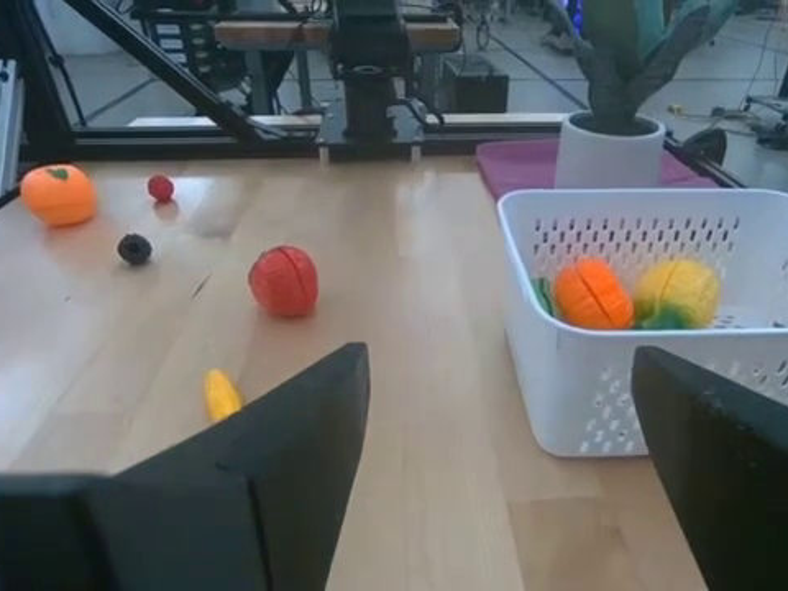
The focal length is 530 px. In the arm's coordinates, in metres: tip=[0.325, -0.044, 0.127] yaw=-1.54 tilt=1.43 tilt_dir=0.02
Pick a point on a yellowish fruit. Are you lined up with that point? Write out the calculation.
Yellowish fruit: at (680, 291)
Going straight down, the gripper lands: below the image
Error right in the image ≈ 0.130 m
Error up in the image ≈ 0.192 m
Image right, in the arm's axes = (cos(yaw), sin(yaw)) = (cos(-1.54), sin(-1.54)) = (0.031, -1.000)
Image up, in the arm's axes = (-sin(yaw), cos(yaw)) = (1.000, 0.031)
Move = error right · image right + error up · image up = 0.130 · (0.031, -1.000) + 0.192 · (1.000, 0.031) = (0.196, -0.124) m
Goal = tip + move = (0.325, -0.044) + (0.196, -0.124) = (0.521, -0.168) m
Length of the move = √(0.196² + (-0.124)²) = 0.232 m
Lined up (within 0.02 m)? 0.232 ≥ 0.02, so no
